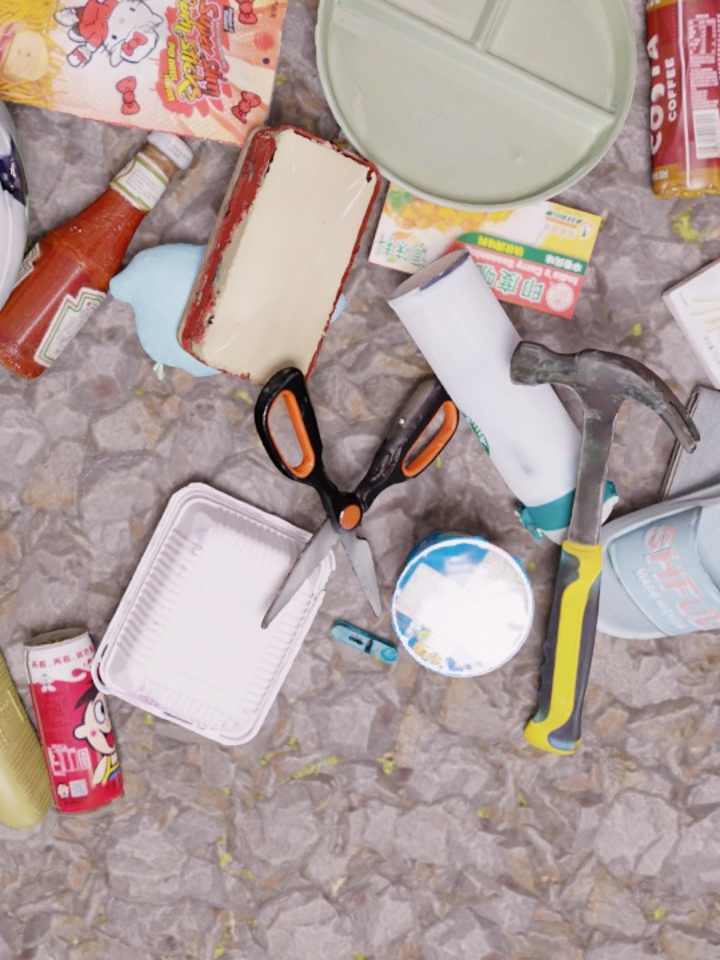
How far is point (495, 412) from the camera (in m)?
0.84
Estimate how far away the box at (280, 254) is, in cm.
83.1
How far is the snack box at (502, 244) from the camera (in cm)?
89.6
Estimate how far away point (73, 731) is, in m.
0.90
